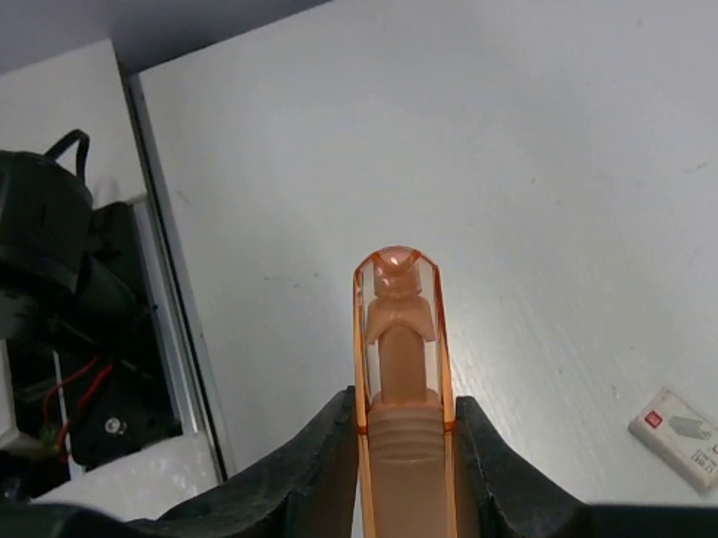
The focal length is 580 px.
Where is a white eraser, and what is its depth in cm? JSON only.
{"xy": [668, 427], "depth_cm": 33.0}
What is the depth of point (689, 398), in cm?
35.1
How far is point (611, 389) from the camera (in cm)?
35.8
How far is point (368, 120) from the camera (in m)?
0.465
